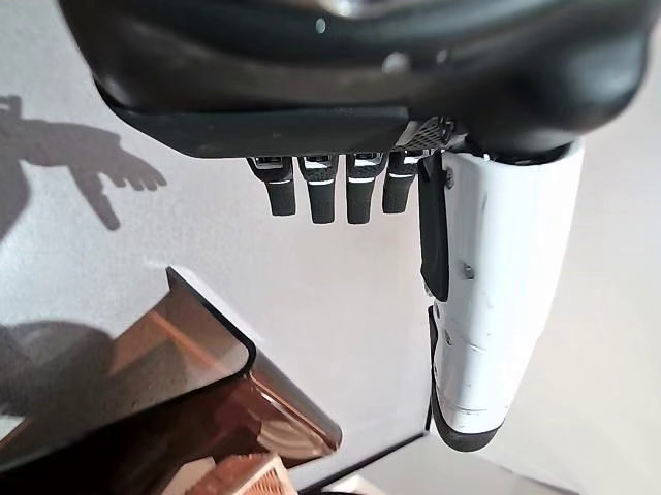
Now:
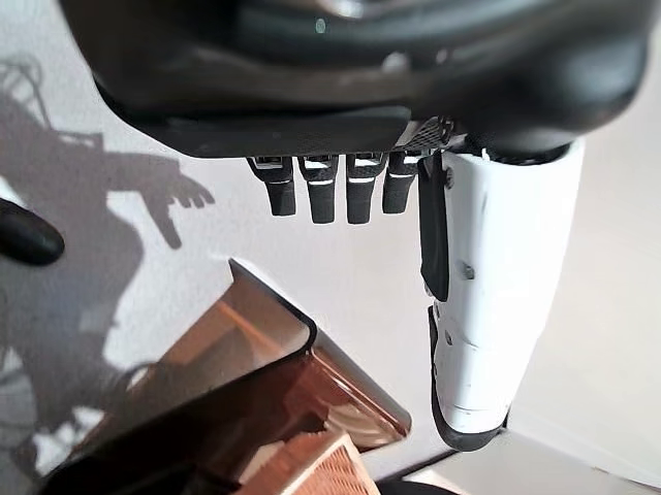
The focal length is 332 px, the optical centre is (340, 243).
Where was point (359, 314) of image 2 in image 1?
[299, 324]
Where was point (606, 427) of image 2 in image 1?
[513, 431]
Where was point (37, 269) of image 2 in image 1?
out of view
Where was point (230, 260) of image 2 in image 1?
[168, 268]
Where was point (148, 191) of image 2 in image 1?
[79, 191]
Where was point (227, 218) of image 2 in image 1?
[167, 224]
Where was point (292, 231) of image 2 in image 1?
[237, 240]
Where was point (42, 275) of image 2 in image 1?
out of view
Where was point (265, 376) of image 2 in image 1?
[199, 398]
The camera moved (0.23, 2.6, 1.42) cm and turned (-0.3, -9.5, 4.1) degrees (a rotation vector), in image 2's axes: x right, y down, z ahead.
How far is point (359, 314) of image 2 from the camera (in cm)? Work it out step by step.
Same point in image 1: (299, 324)
Lens distortion: small
Corrected for the turn = (299, 324) rotated by (0.3, 9.5, -4.1) degrees = (360, 322)
Shift in y = 322 - 314 = 8 px, too small to triangulate
Depth ~ 84.6 cm
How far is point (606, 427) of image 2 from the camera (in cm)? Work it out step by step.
Same point in image 1: (513, 431)
Lens distortion: small
Corrected for the turn = (513, 431) rotated by (0.3, 9.5, -4.1) degrees = (605, 434)
Shift in y = 434 - 427 = 7 px, too small to triangulate
Depth ~ 112.5 cm
